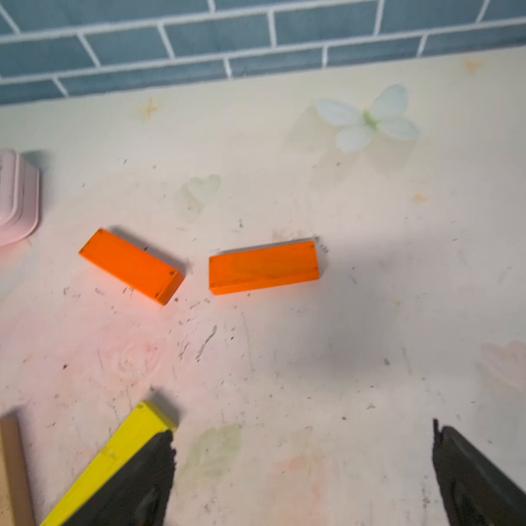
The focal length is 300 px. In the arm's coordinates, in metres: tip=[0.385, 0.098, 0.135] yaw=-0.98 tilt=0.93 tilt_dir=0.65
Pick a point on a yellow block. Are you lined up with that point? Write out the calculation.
Yellow block: at (107, 463)
Where the gripper would land, going straight down: (311, 436)
Offset right in the image ≈ -0.134 m
Offset up in the image ≈ -0.016 m
Image right, in the arm's axes = (cos(yaw), sin(yaw)) = (cos(-0.98), sin(-0.98)) = (0.557, -0.830)
Image up, in the arm's axes = (-sin(yaw), cos(yaw)) = (0.830, 0.557)
Move = offset right * image right + offset up * image up = -0.134 * (0.557, -0.830) + (-0.016) * (0.830, 0.557) = (-0.088, 0.102) m
Target = tip + move = (0.385, 0.098) + (-0.088, 0.102) = (0.297, 0.200) m
Distance to move = sqrt((-0.088)^2 + 0.102^2) = 0.135 m
Lined up (within 0.02 m)? 0.135 >= 0.02, so no
